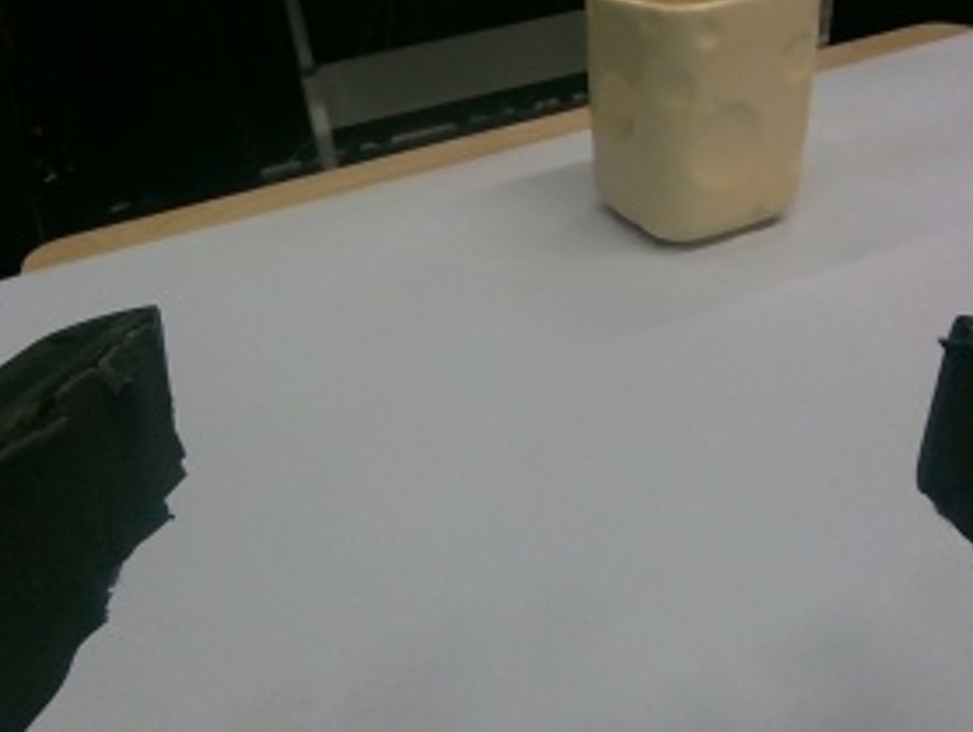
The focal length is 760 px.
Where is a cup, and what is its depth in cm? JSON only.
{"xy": [701, 26], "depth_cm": 30.4}
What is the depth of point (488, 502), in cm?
24.2
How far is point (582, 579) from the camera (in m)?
0.21
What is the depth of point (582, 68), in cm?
195.1
